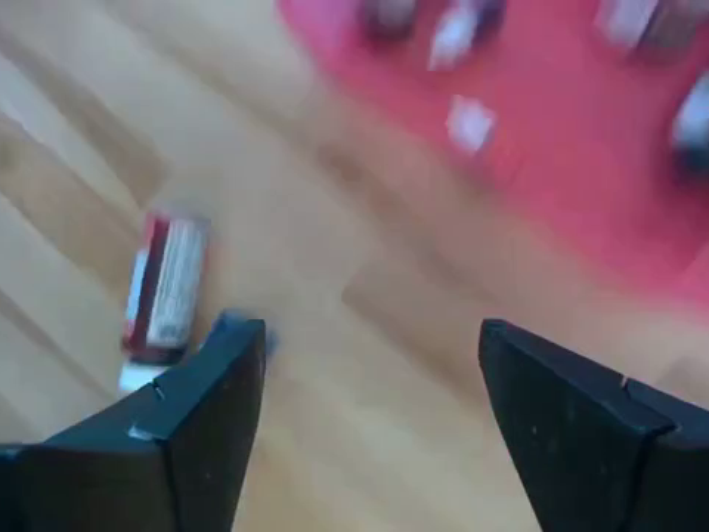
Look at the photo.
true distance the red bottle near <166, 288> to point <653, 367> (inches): 10.1
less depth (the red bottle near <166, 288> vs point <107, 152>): red bottle near <166, 288>
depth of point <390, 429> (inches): 10.3
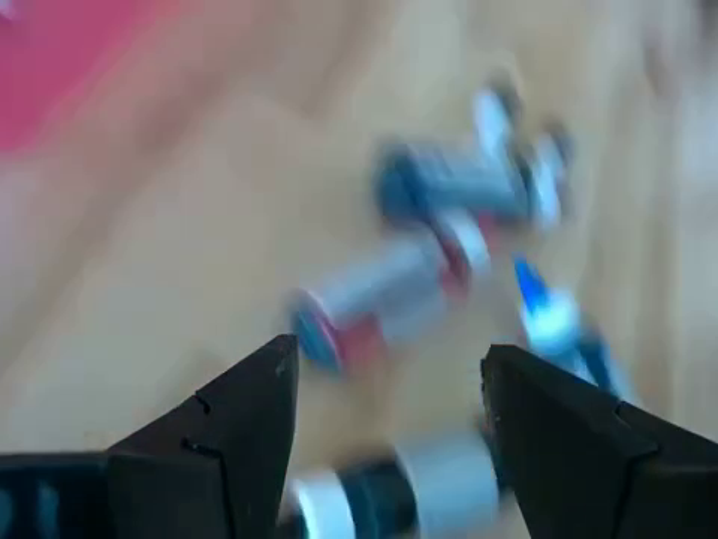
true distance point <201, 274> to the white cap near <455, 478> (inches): 5.0
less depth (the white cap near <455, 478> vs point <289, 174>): white cap near <455, 478>
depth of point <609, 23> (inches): 15.8
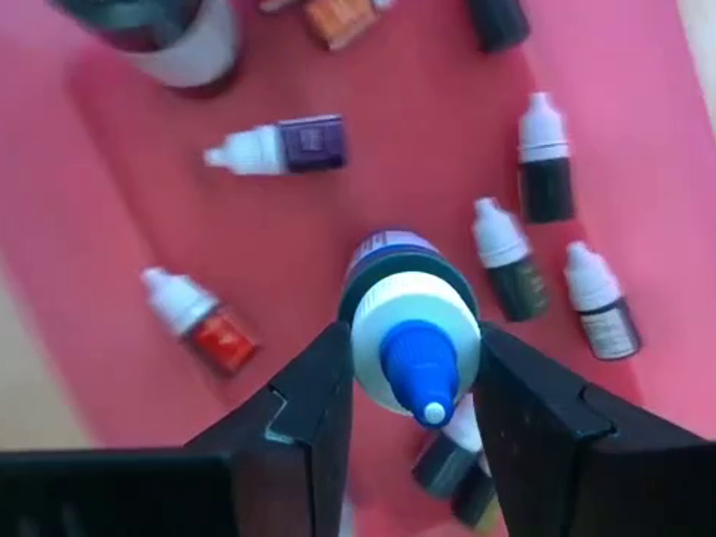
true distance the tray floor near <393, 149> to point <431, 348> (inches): 4.5
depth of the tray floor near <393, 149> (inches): 7.4
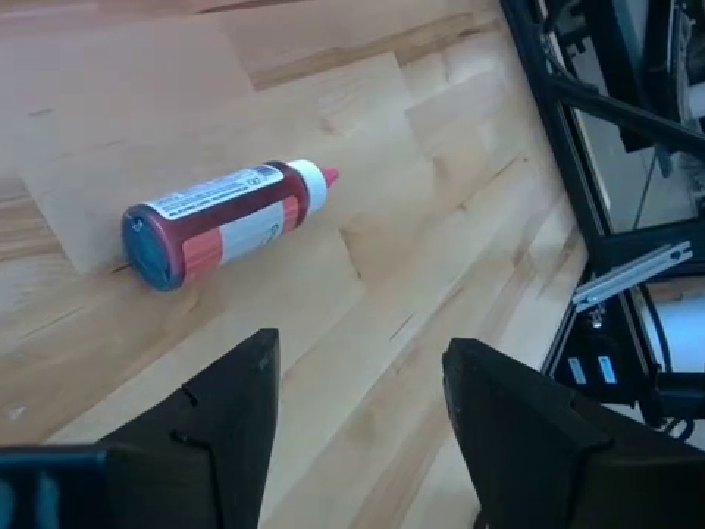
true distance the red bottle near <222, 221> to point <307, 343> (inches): 3.7
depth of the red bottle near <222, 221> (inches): 7.2
